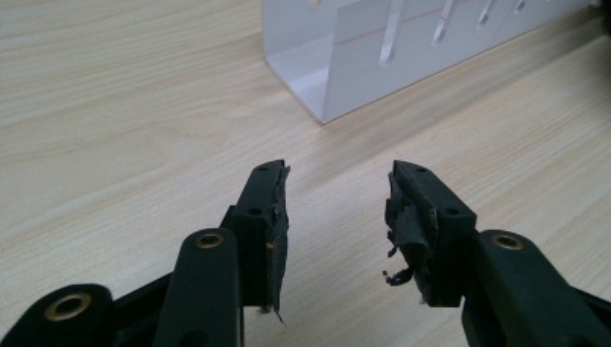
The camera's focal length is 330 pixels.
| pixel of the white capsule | not in this picture |
